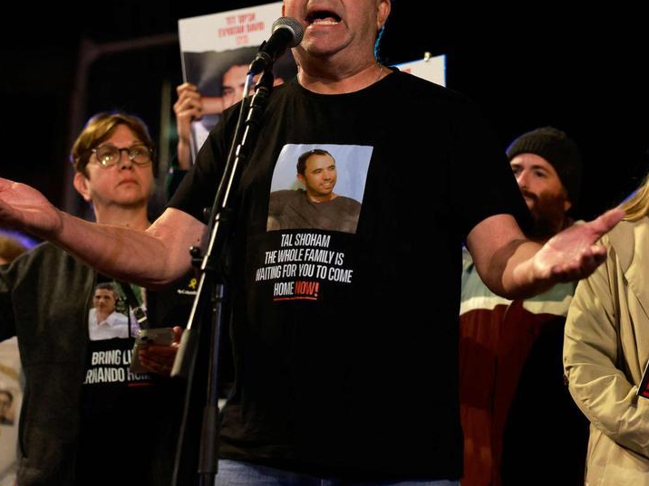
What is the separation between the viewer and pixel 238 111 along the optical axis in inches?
93.1

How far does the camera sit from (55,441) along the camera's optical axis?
11.1 feet

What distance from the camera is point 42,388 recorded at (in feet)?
11.4

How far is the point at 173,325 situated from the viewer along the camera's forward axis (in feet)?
11.3

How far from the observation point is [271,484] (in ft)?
6.72

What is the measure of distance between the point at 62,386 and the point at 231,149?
1.72 meters

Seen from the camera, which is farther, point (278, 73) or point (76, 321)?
point (278, 73)

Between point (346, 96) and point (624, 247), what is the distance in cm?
122

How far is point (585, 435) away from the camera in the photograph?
372 cm

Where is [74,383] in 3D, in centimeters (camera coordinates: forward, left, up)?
(346, 84, -47)

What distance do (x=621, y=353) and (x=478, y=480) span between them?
77cm

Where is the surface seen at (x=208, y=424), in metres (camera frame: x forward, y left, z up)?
(1.83, 0.21, -0.32)

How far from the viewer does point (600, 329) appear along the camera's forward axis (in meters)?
3.04

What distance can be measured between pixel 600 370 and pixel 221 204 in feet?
4.82

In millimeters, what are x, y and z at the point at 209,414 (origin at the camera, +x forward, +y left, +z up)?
(1841, 205, -307)

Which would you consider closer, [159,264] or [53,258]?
[159,264]

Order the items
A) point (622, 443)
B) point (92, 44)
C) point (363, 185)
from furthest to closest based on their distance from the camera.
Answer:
point (92, 44)
point (622, 443)
point (363, 185)

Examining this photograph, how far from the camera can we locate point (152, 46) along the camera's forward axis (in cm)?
917

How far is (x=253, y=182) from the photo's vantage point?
7.43ft

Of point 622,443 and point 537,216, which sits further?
point 537,216

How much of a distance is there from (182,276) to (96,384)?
1.22 metres

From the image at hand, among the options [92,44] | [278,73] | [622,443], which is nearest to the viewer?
[622,443]

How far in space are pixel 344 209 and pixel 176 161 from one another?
2.52 m
